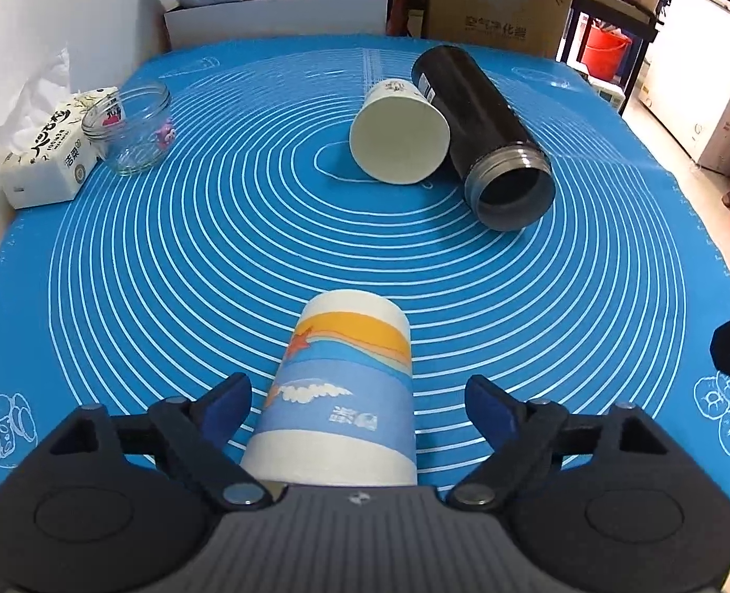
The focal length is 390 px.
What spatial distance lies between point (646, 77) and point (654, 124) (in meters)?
0.335

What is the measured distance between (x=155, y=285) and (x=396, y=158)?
0.178m

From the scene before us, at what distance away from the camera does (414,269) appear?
22.9cm

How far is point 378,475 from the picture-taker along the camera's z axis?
0.095m

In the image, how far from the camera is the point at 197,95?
363mm

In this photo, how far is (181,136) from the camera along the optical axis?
0.312 metres

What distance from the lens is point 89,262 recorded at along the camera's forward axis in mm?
224

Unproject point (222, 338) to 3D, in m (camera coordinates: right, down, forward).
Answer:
(-0.075, 0.022, 0.198)

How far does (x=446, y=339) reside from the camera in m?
0.203

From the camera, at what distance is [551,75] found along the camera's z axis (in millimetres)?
448

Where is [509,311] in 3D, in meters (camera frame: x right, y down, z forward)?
(0.083, 0.009, 0.214)

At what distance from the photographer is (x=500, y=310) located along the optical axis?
0.703 feet

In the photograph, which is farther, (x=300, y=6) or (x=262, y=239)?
(x=300, y=6)

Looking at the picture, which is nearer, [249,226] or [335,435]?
[335,435]

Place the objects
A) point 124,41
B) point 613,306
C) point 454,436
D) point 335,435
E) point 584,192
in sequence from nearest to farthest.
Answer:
point 335,435 < point 454,436 < point 613,306 < point 584,192 < point 124,41

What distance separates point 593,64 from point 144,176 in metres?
2.252

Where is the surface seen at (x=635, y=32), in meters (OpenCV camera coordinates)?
(0.501, -0.482, 0.466)

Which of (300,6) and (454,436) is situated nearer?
(454,436)

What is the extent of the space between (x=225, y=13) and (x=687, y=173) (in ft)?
5.795

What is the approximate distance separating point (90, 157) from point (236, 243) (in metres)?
0.194

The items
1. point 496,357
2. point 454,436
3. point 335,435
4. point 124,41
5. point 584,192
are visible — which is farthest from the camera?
point 124,41

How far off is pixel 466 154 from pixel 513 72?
32.0 cm

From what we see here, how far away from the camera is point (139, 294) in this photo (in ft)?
0.692
